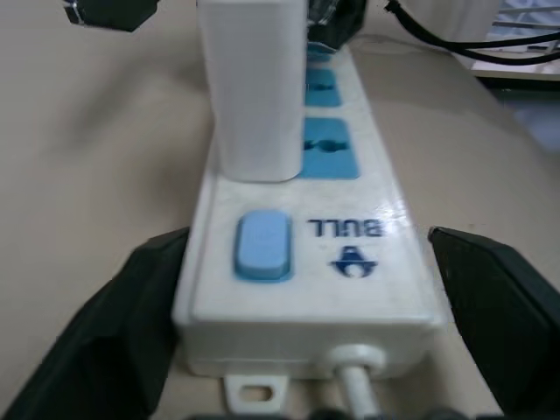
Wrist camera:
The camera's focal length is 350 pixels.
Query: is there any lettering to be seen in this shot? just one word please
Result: yes
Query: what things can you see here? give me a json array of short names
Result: ["white power strip", "blue switch", "white charger", "black gripper fingers", "black cables"]
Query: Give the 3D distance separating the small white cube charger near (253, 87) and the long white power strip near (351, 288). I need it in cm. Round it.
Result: 5 centimeters
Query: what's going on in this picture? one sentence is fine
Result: a white bull power strip with a blue switch and a white charger plugged in lies on a pale surface, with dark gripper fingers on either side of its near end.
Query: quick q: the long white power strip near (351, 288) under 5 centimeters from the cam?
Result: no
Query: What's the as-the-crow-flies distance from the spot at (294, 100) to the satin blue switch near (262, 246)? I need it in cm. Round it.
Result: 4 centimeters
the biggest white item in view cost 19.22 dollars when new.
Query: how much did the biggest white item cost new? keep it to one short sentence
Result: it cost 19.22 dollars.
